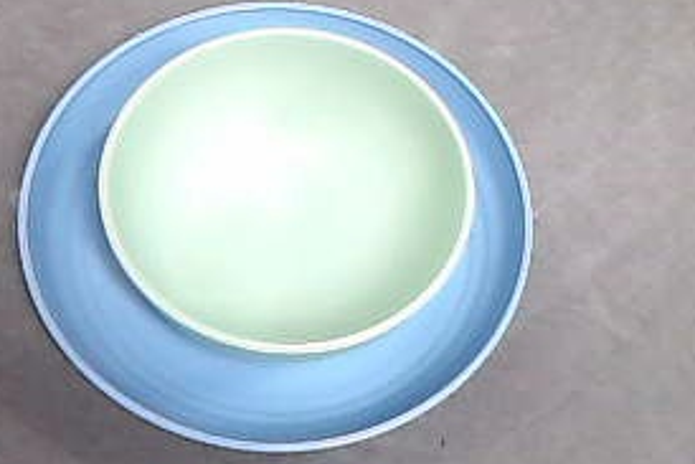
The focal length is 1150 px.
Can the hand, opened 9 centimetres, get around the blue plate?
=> no
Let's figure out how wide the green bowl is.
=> 14.3 centimetres
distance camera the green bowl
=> 47.6 centimetres
